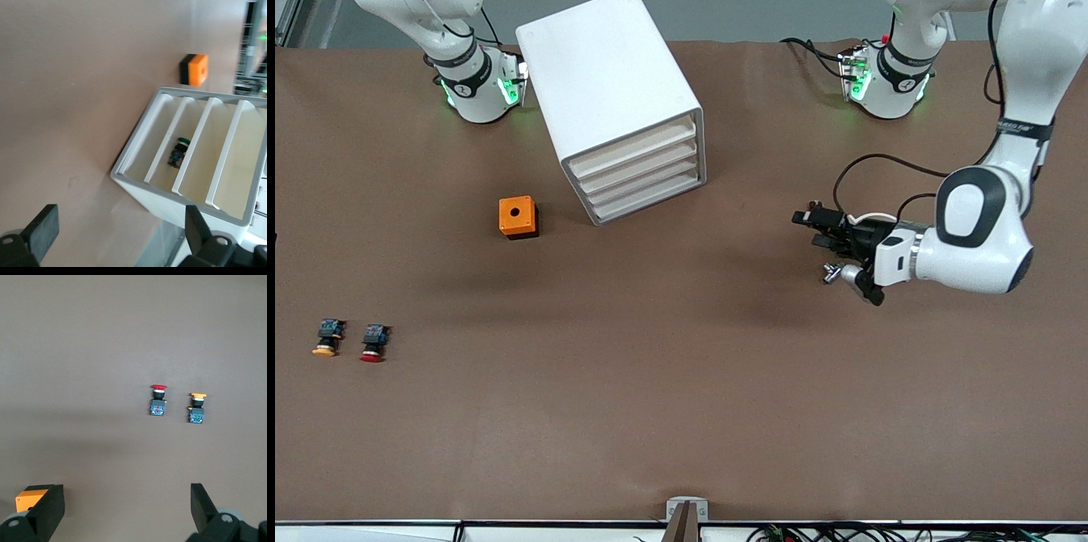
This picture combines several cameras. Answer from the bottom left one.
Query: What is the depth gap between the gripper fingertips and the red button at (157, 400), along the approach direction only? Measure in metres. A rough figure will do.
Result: That'd be 0.38 m.
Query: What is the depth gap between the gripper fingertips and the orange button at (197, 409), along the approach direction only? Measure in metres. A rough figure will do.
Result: That'd be 0.39 m.
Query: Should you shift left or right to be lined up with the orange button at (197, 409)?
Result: Right.
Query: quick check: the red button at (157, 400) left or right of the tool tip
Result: Easy: right.
